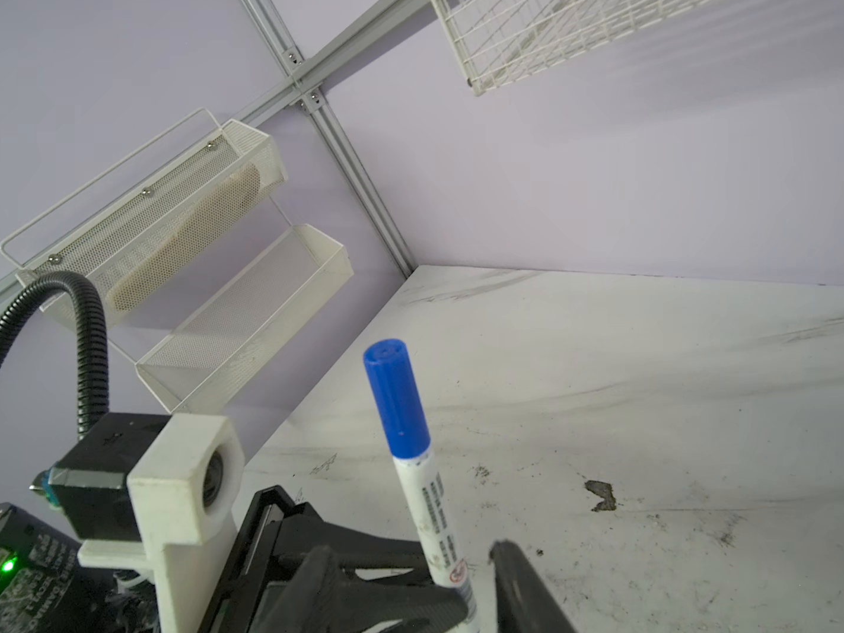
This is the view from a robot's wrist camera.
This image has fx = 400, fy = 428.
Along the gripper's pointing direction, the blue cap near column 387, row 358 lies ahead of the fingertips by 0.037 metres.
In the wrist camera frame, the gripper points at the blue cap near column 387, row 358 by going up.
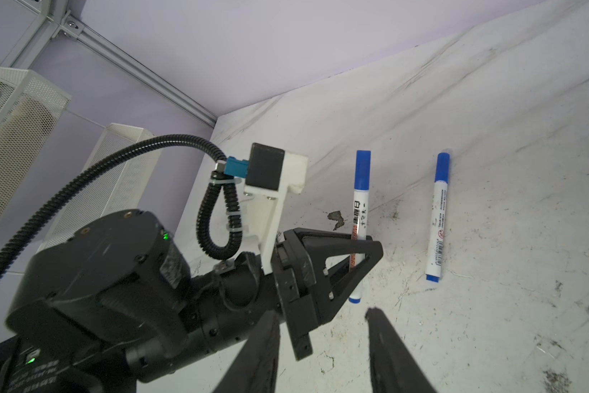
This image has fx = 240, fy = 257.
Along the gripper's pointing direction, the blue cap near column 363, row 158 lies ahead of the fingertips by 0.137 metres.
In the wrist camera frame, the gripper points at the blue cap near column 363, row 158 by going up.
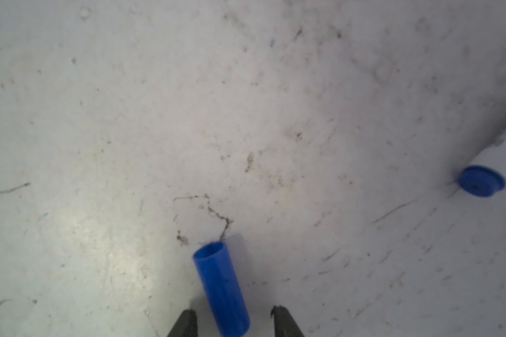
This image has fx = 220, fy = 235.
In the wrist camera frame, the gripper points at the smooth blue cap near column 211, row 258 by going up.
